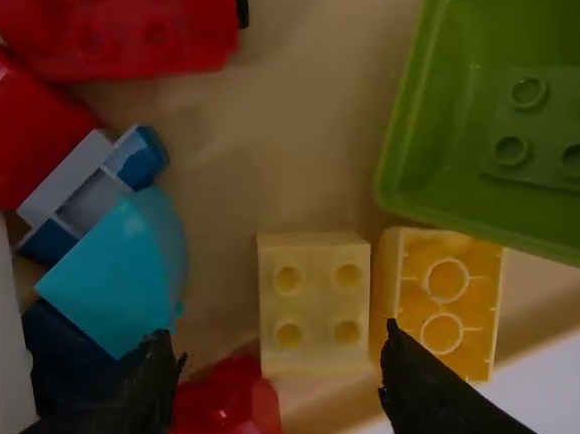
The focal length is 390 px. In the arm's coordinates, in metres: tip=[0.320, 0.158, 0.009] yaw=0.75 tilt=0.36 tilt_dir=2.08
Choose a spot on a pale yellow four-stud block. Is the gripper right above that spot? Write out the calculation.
Pale yellow four-stud block: pixel (313, 302)
Going straight down, the gripper lands at: (270, 322)
Error right in the picture ≈ 0.013 m
Error up in the picture ≈ 0.005 m
Picture right, in the arm's axes = (cos(yaw), sin(yaw)) = (cos(0.75), sin(0.75)) = (0.732, 0.682)
Picture up, in the arm's axes = (-sin(yaw), cos(yaw)) = (-0.682, 0.732)
Move = error right · picture right + error up · picture up = 0.013 · (0.732, 0.682) + 0.005 · (-0.682, 0.732) = (0.006, 0.013) m
New position = tip + move = (0.320, 0.158) + (0.006, 0.013) = (0.326, 0.171) m
Length of the move = √(0.006² + 0.013²) = 0.014 m
Lined up (within 0.02 m)? 0.014 < 0.02, so yes
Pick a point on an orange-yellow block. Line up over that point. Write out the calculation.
Orange-yellow block: pixel (444, 302)
Going straight down, the gripper lands at: (270, 322)
Error right in the picture ≈ 0.051 m
Error up in the picture ≈ 0.005 m
Picture right, in the arm's axes = (cos(yaw), sin(yaw)) = (cos(0.75), sin(0.75)) = (0.732, 0.682)
Picture up, in the arm's axes = (-sin(yaw), cos(yaw)) = (-0.682, 0.732)
Move = error right · picture right + error up · picture up = 0.051 · (0.732, 0.682) + 0.005 · (-0.682, 0.732) = (0.034, 0.038) m
New position = tip + move = (0.320, 0.158) + (0.034, 0.038) = (0.354, 0.196) m
Length of the move = √(0.034² + 0.038²) = 0.051 m
Lined up to begin with (within 0.02 m)? 0.051 ≥ 0.02, so no
